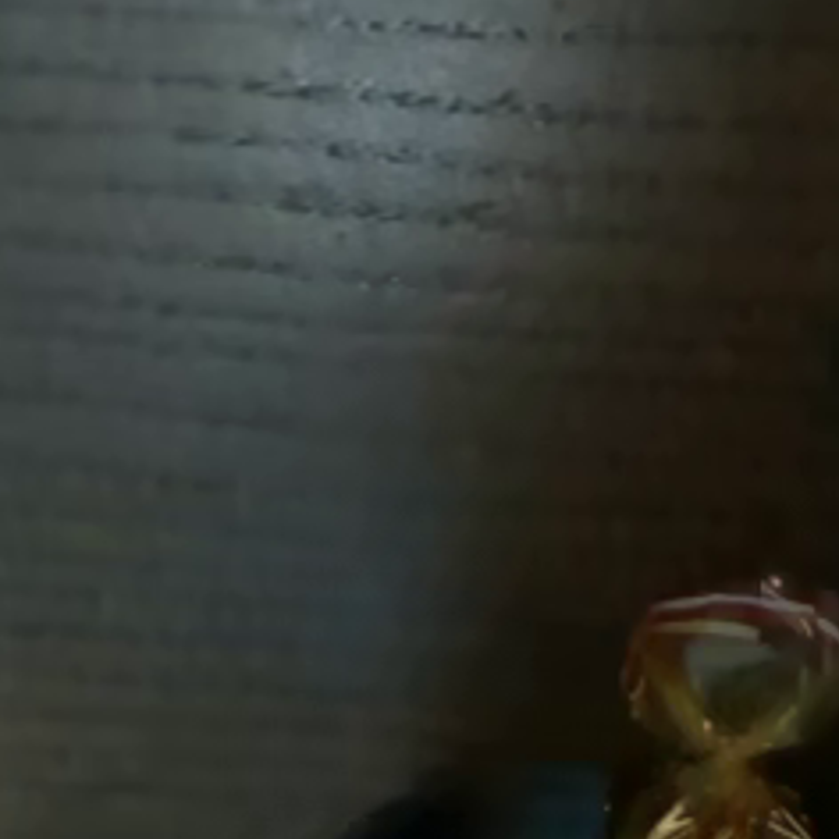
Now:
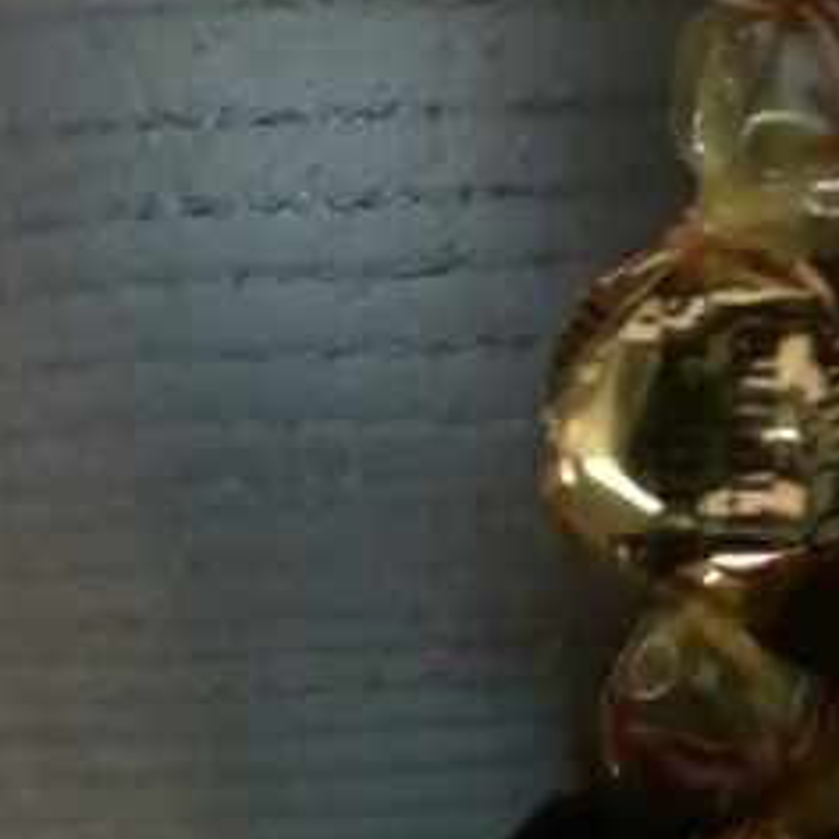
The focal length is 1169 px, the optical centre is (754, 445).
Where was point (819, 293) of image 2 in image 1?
moved
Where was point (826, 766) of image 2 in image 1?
moved
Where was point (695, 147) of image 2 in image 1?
moved
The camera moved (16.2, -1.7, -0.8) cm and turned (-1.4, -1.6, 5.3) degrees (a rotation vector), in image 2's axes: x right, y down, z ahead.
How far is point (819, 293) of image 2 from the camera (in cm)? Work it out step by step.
Match in image 1: it moved, so can't triangulate
Estimated depth: about 6.9 cm
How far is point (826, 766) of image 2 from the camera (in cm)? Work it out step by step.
Match in image 1: it moved, so can't triangulate
Estimated depth: about 8.1 cm
